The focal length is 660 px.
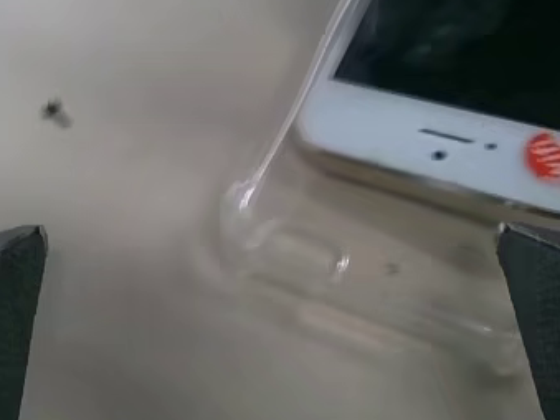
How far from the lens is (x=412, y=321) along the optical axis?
0.113 m

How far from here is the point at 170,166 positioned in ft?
0.425

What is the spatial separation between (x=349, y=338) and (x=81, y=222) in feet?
0.177

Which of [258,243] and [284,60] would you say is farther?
[284,60]

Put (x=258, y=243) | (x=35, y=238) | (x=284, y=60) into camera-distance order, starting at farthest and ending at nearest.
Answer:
1. (x=284, y=60)
2. (x=258, y=243)
3. (x=35, y=238)

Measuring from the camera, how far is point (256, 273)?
0.117 meters

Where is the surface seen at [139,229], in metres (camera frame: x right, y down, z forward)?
(-0.026, 0.004, 0.121)

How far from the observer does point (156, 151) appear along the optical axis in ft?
0.431

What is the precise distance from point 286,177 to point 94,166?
0.039 meters

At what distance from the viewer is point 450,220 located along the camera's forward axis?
124 millimetres

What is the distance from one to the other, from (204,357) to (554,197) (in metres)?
0.065

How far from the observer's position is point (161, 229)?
4.78 inches

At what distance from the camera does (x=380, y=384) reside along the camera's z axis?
0.107 meters

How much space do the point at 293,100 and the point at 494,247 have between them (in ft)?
0.165

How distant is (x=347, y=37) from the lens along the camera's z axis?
0.138 metres

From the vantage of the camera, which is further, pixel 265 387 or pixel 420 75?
pixel 420 75

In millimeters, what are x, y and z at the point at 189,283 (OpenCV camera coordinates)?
(-16, 13, 115)

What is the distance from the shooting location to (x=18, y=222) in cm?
12.1

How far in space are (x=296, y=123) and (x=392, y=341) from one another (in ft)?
0.157

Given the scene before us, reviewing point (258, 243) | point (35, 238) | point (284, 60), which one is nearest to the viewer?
point (35, 238)

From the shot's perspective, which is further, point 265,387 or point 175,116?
point 175,116

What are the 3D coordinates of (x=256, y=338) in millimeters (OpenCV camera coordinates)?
(-4, 22, 111)
